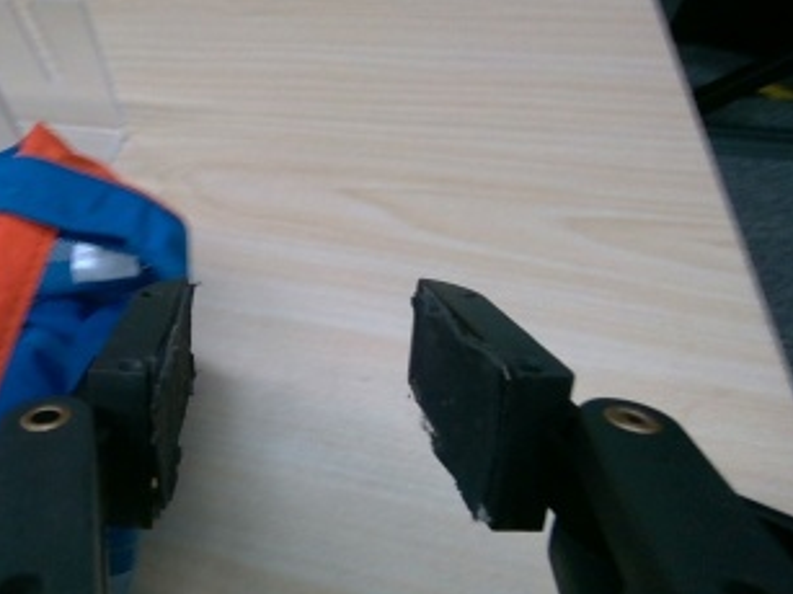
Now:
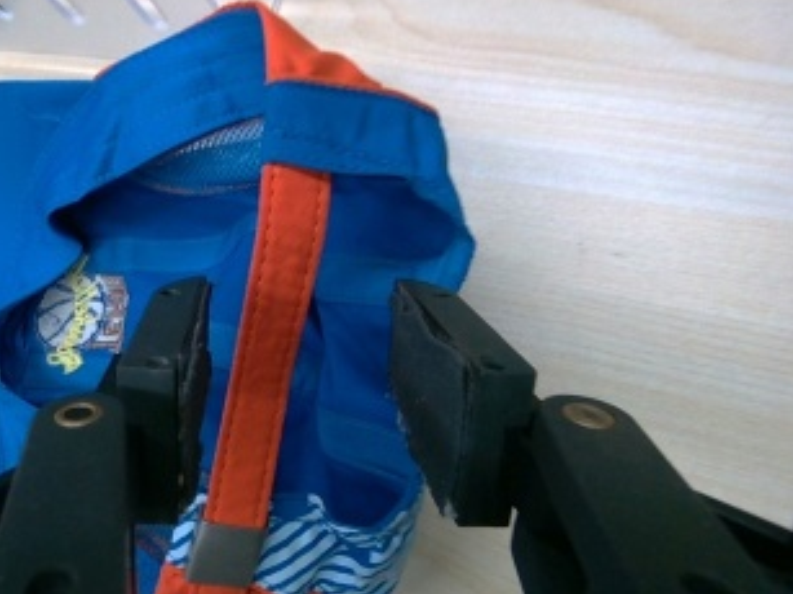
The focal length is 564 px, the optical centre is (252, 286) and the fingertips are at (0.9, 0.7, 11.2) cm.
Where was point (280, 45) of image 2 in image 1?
[38, 142]
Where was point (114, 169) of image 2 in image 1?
out of view
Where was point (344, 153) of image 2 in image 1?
[75, 219]
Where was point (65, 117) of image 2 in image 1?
out of view
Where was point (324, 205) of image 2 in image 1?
[42, 256]
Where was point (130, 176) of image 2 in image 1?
out of view
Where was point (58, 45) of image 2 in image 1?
out of view
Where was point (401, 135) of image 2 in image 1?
[134, 218]
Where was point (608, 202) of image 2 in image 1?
[356, 336]
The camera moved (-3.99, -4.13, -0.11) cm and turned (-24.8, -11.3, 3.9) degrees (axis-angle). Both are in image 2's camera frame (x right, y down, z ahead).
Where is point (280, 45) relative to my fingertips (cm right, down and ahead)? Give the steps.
Match in image 1: (38, 142)
Lens distortion: small
Corrected for the turn = (38, 142) rotated by (24.8, 11.3, -3.9) degrees = (106, -136)
Parallax in y = -136 - 45 = -181 px
Pixels from centre = -136 - 286 = -422 px
Depth = (focal length × move down - pixels from centre × move ahead) / parallax = (564 × (-4.13) - (-422) × (-0.11)) / (-181) = (-2329.32 - 46.42) / (-181) = -2375.74 / (-181) = 13.1 cm
Right of the camera = (x - centre x) × depth / focal length = (280 - 252) × 13.1 / 564 = 0.7 cm
Down from the camera = (y - centre y) × depth / focal length = (45 - 286) × 13.1 / 564 = -5.6 cm
From the fingertips = (right, down, depth) - fingertips = (0.7, -5.6, 13.1) - (0.9, 0.7, 11.2) = (-0.2, -6.3, 1.9) cm
Between the fingers? no
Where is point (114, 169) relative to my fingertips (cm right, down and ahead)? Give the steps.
Match in image 1: out of view, so can't triangulate
Depth ≈ 18.7 cm
Right of the camera = (x - centre x) × depth / focal length = (114 - 252) × 18.7 / 564 = -4.6 cm
Down from the camera = (y - centre y) × depth / focal length = (169 - 286) × 18.7 / 564 = -3.9 cm
From the fingertips = (right, down, depth) - fingertips = (-4.6, -3.9, 18.7) - (0.9, 0.7, 11.2) = (-5.5, -4.6, 7.5) cm
Between the fingers? no
